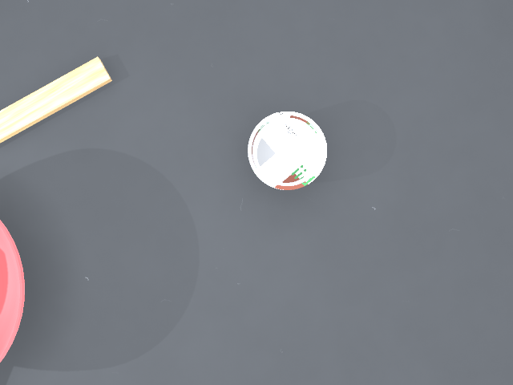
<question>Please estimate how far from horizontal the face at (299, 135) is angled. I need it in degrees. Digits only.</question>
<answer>0</answer>
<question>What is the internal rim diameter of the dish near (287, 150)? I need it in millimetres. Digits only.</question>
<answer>48</answer>
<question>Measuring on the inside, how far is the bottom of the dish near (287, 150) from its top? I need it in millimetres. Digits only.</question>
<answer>14</answer>
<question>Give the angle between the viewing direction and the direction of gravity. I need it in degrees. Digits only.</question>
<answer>4</answer>
